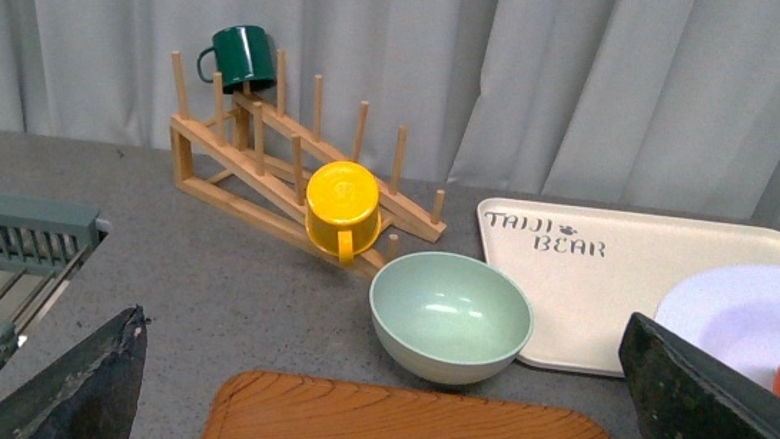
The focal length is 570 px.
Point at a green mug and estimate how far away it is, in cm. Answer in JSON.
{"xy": [242, 52], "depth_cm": 69.2}
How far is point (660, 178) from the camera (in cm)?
73.2
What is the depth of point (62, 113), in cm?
80.4
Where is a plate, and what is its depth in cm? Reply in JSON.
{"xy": [724, 311], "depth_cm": 44.1}
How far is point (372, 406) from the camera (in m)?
0.442
